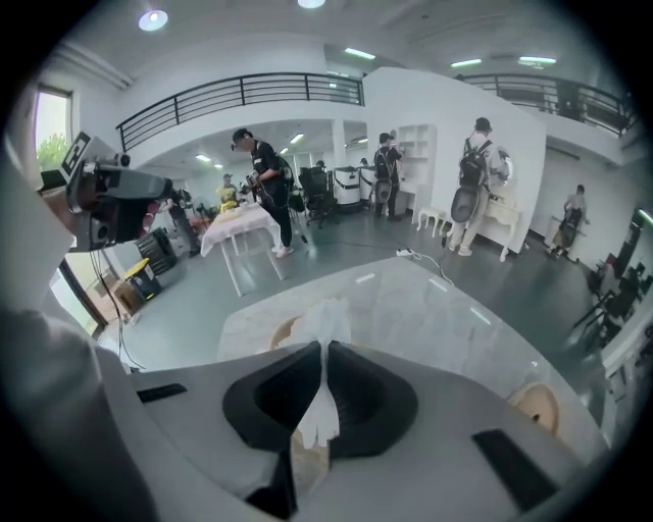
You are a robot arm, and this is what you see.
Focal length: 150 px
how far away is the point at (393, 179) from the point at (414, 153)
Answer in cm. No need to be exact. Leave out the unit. 74
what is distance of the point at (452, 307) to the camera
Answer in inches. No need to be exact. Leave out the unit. 13
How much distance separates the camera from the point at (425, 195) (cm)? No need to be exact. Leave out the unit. 256
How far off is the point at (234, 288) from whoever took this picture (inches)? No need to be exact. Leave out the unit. 66
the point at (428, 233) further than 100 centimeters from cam Yes.
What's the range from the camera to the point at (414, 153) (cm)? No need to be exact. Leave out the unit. 239
